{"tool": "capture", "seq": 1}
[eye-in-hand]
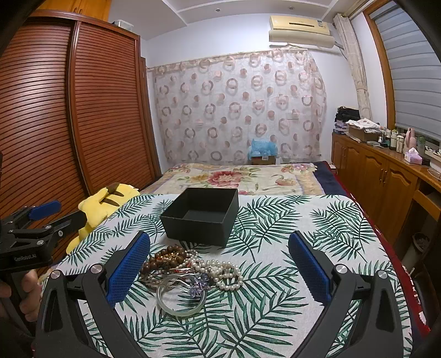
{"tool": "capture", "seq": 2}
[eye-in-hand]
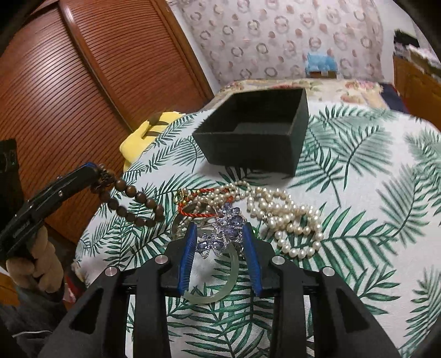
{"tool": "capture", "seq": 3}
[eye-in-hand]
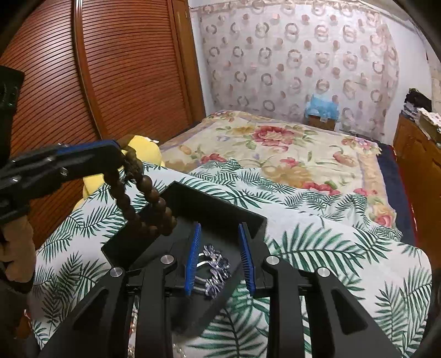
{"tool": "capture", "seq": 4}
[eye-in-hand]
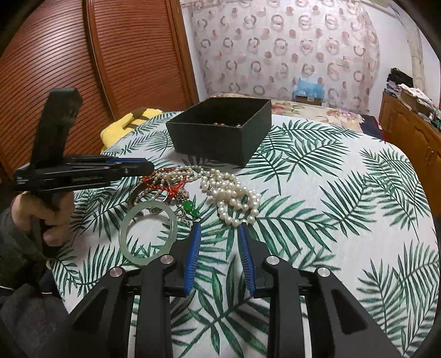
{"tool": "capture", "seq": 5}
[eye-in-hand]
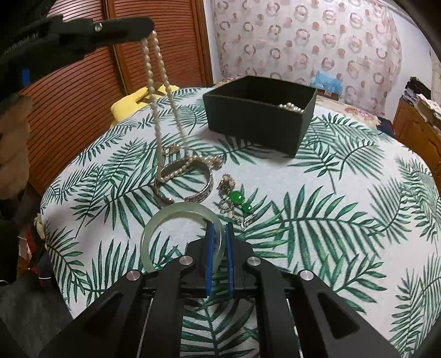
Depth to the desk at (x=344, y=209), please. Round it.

0.13 meters

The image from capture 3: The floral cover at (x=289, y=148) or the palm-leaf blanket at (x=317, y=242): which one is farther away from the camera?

The floral cover

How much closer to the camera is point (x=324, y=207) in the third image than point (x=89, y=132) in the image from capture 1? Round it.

0.26 meters

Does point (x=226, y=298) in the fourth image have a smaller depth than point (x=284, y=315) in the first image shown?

Yes

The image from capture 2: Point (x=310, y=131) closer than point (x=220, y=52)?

Yes

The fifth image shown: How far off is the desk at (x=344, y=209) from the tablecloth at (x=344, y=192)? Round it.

0.02 meters

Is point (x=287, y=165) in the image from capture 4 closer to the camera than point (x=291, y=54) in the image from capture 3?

Yes

